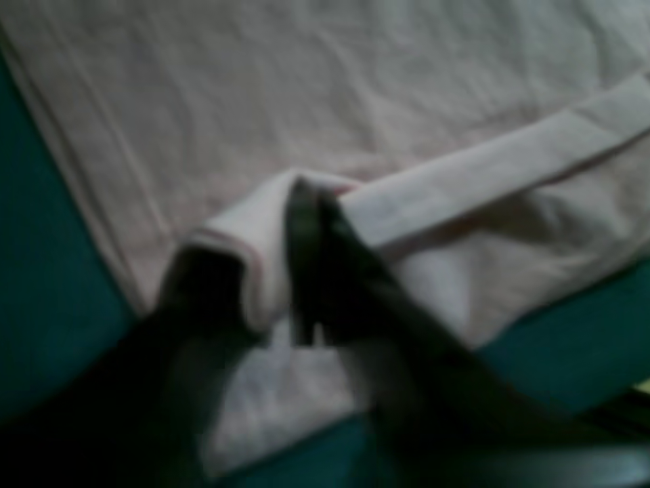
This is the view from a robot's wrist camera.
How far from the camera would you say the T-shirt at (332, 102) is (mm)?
205
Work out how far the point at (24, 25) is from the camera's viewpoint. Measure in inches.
7.3
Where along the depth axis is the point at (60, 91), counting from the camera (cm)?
18.6
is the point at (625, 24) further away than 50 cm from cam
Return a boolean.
false
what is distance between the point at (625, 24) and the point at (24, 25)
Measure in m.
0.338
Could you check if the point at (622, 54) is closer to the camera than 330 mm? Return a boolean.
true
